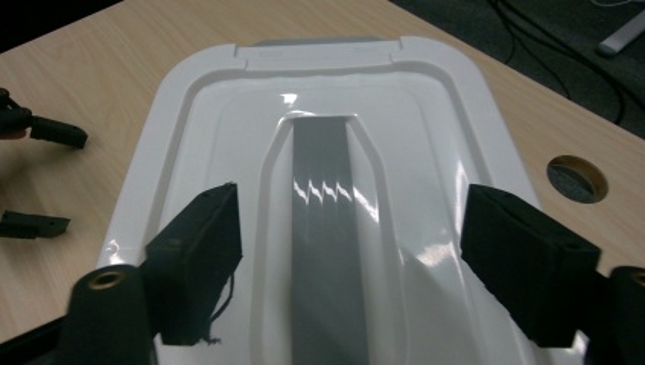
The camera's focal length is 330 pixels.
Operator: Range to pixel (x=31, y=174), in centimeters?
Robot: 30.6cm
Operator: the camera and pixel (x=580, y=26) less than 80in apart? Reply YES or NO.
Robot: YES
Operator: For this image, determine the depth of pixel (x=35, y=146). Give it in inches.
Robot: 12.7in
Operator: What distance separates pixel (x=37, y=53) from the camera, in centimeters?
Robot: 39.6cm
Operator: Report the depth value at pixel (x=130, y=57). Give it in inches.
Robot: 15.2in
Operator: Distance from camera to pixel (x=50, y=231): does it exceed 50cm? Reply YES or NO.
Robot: NO
